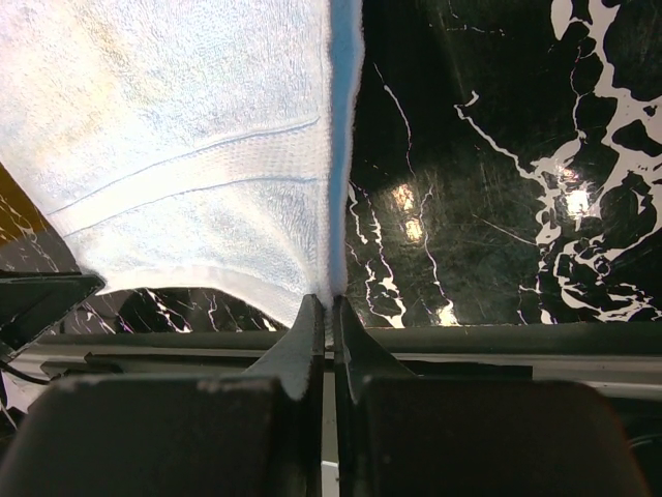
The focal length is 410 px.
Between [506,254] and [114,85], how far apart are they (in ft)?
0.791

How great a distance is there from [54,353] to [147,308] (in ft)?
0.937

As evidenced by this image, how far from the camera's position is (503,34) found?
149 millimetres

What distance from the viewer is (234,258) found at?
0.258 meters

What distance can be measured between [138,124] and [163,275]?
119mm

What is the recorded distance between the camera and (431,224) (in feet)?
0.675

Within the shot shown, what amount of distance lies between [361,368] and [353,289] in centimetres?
17.1

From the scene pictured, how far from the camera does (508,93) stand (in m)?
0.159

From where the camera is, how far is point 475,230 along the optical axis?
19.8 centimetres

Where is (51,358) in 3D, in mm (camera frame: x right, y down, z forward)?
(-398, 148, 561)

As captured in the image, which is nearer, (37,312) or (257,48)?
(257,48)

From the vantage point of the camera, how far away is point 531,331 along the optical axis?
217 millimetres

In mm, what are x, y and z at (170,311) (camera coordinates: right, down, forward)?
(-146, 52, 358)

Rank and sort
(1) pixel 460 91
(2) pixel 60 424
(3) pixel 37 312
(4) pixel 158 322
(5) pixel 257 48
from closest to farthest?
1. (2) pixel 60 424
2. (1) pixel 460 91
3. (5) pixel 257 48
4. (3) pixel 37 312
5. (4) pixel 158 322

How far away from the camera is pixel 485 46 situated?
0.504 feet

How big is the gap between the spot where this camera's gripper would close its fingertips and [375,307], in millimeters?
109

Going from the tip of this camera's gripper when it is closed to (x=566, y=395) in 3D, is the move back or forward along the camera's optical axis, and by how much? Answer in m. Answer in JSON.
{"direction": "back", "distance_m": 0.116}

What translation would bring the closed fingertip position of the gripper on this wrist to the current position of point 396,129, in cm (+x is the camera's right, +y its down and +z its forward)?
(3.0, -7.6, 3.7)

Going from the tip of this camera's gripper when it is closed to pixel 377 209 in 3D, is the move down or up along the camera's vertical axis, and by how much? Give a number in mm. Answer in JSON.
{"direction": "up", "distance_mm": 42}

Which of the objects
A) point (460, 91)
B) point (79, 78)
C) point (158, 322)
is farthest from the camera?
point (158, 322)

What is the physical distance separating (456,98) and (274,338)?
220 mm

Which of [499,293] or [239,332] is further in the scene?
[239,332]

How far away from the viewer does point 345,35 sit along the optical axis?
0.560 feet

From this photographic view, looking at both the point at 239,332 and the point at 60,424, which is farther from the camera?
the point at 239,332

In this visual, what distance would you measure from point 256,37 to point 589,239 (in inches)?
6.93

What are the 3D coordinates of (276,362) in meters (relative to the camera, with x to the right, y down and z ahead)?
(-0.012, 0.023, 0.086)

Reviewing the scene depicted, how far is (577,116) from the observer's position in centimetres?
15.4
